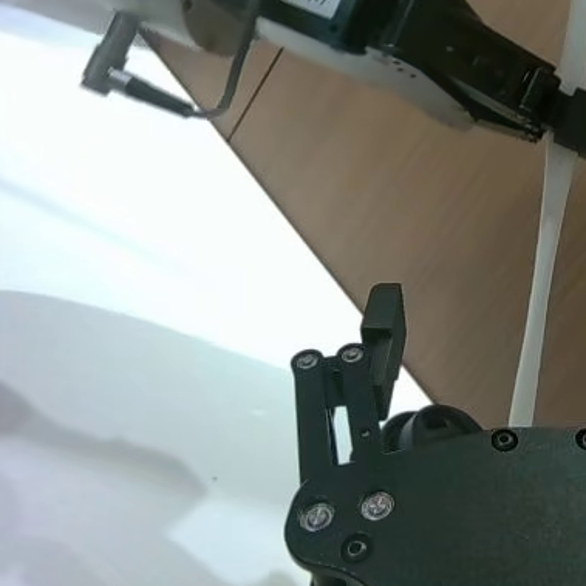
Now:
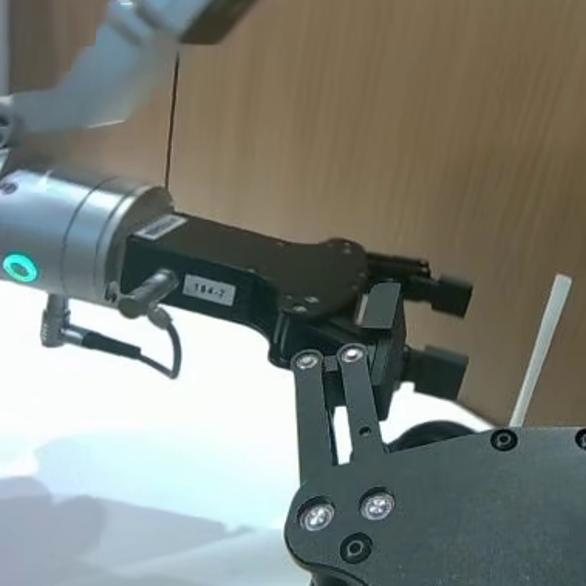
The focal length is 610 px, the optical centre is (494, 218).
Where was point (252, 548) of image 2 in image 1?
[242, 456]
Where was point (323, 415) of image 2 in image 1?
on the gripper
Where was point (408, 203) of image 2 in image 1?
[483, 209]
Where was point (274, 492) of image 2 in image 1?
[273, 416]
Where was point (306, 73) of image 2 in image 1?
hidden
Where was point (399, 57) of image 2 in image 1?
hidden
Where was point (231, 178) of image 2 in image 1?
[322, 127]
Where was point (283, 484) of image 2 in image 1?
[283, 413]
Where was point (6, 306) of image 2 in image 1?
[93, 157]
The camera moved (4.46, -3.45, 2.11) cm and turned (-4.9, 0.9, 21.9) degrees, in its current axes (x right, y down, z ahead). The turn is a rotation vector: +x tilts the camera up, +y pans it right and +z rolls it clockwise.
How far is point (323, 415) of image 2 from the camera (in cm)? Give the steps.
In image 1: it moves with the camera, so can't triangulate
Depth ≈ 14.1 cm
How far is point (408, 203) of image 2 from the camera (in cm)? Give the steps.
In image 1: (483, 209)
Lens distortion: small
With the camera's turn undone = (483, 209) rotated by (4.9, -0.9, -21.9) degrees = (461, 164)
Parallax in x = 461 - 408 = 53 px
Pixels from centre = 461 - 494 = -33 px
Depth = (focal length × move right - pixels from centre × move ahead) / parallax = (610 × 4.46 - (-33) × 2.11) / 53 = (2720.6 - (-69.63)) / 53 = 2790.23 / 53 = 52.6 cm
